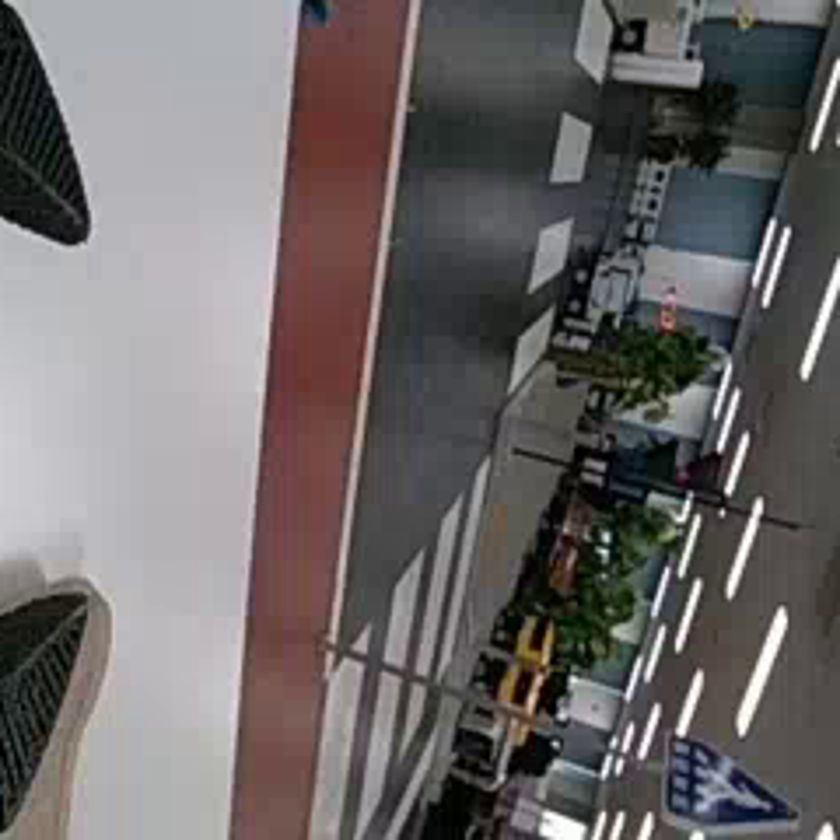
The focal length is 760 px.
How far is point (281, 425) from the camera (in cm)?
265.5
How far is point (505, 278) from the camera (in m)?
5.534
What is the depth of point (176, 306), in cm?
41.8
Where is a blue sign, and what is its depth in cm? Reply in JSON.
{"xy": [722, 803], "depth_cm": 283.4}
